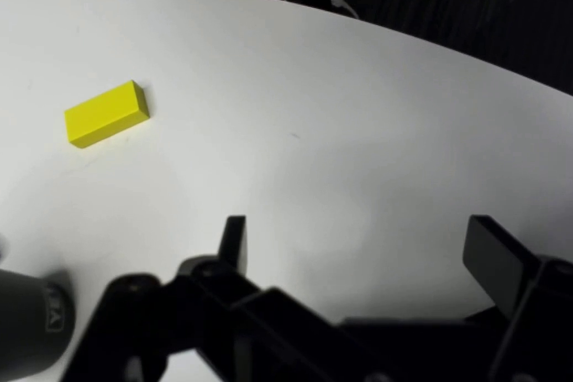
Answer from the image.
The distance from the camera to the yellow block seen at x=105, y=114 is 29 centimeters.
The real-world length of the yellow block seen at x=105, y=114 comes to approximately 6 centimeters.
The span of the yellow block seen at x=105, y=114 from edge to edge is 3 centimeters.
